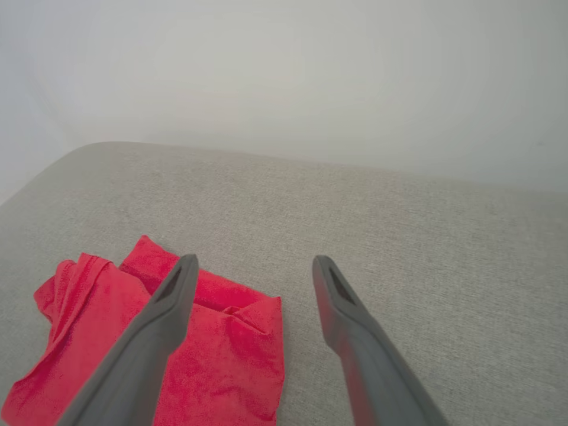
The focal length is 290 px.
The garment at <222, 349> appears at a camera distance of 0.207 m.
Looking through the camera, the surface at <492, 180> is about 0.543 m away.
As the crow flies, the surface at <412, 113> to the garment at <222, 349> is 0.473 m.
The Euclidean distance from the surface at <93, 206> to the surface at <478, 164> measures 0.638 m.
With the surface at <364, 250> set to zero depth, the surface at <93, 206> sits at 0.113 m.
Relative to the camera, the surface at <478, 164> sits at a depth of 0.531 m.
